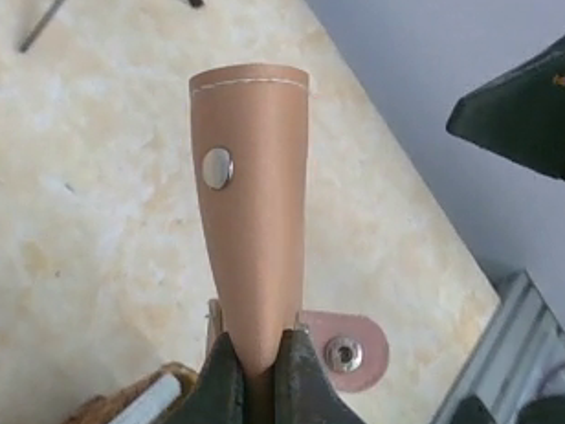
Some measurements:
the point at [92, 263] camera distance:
47.4 centimeters
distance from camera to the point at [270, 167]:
12.8 centimeters
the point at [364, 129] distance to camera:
75.4 centimeters
